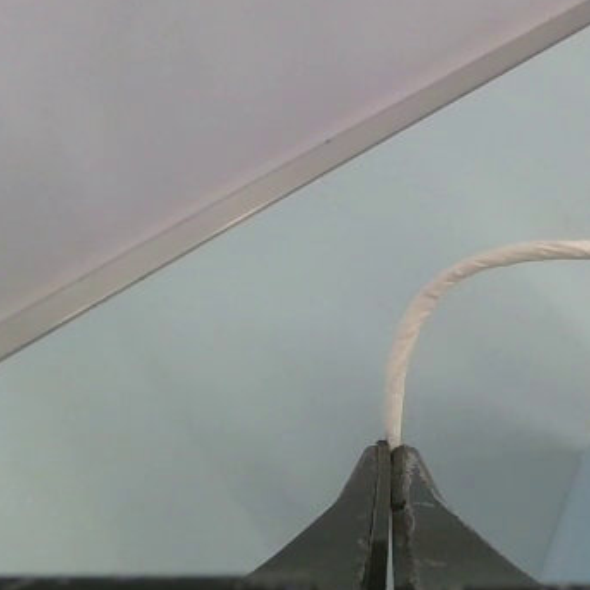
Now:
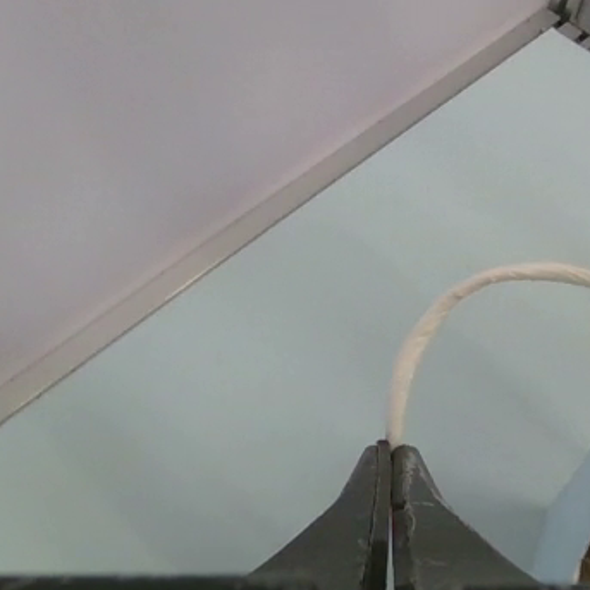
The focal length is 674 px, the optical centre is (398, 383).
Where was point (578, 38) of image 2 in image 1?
out of view
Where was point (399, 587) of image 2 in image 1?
on the gripper
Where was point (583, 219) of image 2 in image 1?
out of view
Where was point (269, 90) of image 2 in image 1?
out of view
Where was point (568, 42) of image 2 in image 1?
out of view
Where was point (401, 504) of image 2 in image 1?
on the gripper
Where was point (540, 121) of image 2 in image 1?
out of view
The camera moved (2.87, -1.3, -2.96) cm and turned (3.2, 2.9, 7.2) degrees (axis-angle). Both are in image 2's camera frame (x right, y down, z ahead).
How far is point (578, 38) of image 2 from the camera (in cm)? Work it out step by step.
In image 1: out of view, so can't triangulate
Depth by eye ≈ 71.3 cm
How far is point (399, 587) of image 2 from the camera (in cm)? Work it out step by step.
In image 1: it moves with the camera, so can't triangulate
Depth by eye ≈ 7.7 cm
